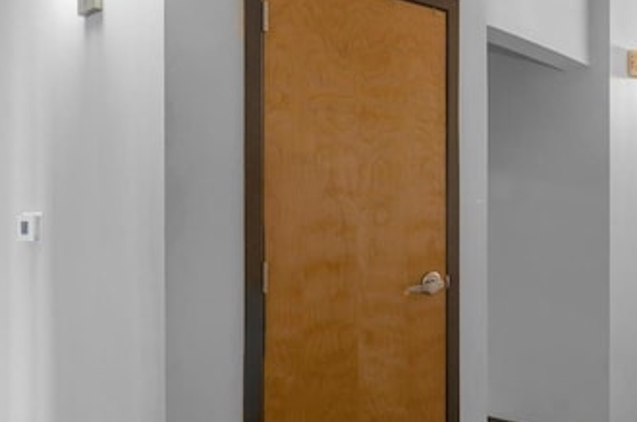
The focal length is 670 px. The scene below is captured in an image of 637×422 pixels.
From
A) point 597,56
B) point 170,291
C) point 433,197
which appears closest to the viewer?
point 170,291

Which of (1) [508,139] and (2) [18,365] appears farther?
(1) [508,139]

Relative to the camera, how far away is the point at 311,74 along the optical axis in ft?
7.06

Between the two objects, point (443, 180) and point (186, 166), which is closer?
point (186, 166)

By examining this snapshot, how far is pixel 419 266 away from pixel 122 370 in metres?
1.04

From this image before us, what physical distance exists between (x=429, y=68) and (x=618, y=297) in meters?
1.69

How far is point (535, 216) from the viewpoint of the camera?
3556mm

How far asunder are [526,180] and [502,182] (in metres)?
0.16

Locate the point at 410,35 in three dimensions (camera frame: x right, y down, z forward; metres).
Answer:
(0.33, -0.63, 2.40)

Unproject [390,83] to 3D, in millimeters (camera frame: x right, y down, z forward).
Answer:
(259, -444, 2344)

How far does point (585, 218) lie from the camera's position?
3300mm

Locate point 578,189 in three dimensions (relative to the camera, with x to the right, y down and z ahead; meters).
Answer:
(1.35, -0.11, 3.33)

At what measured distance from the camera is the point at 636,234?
3.40 metres

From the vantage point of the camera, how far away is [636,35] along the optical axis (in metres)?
3.48

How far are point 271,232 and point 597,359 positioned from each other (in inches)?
81.5

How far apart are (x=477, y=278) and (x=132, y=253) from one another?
131 centimetres

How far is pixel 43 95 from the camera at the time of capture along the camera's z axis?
258 cm

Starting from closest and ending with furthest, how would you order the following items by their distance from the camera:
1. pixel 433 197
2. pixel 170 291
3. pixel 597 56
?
pixel 170 291 < pixel 433 197 < pixel 597 56

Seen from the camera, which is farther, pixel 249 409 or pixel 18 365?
pixel 18 365

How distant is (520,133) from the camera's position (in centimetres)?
363

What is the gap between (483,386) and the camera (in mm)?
2600

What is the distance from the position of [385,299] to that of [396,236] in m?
0.23

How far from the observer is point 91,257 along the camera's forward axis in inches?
87.9
